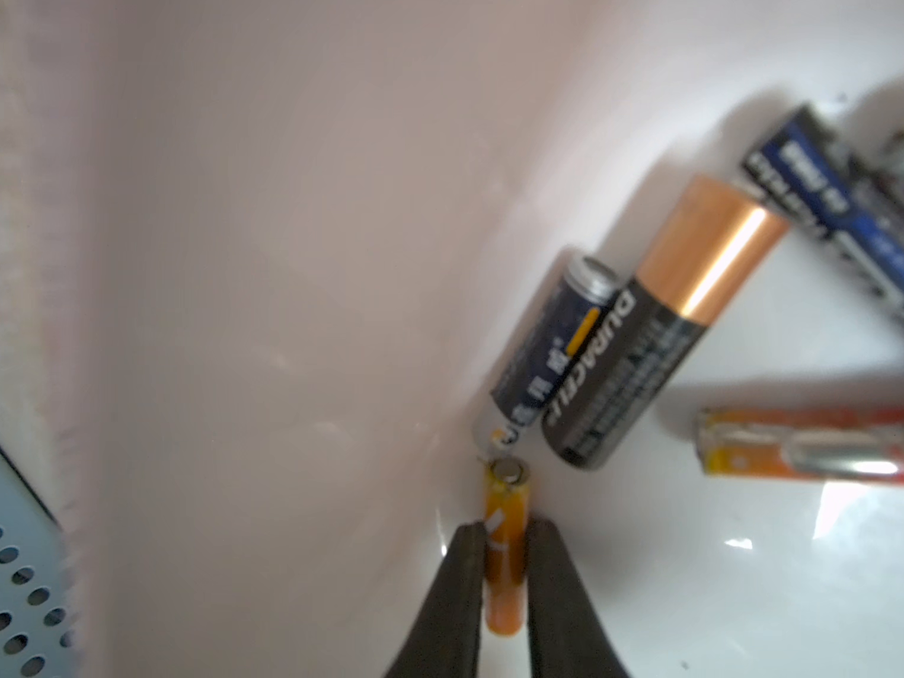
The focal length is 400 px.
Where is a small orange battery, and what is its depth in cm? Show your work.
Pixel: (506, 562)
Edge pixels: (504, 636), (507, 456)
Size in pixels = √((507 − 504)² + (636 − 456)²) = 180 px
Real size ≈ 4.1 cm
Depth = focal length × real size / size in pixels = 400 × 4.1 / 180 = 9.1 cm
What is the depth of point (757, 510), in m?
0.07
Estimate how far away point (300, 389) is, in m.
0.11
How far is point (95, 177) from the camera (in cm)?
12.2
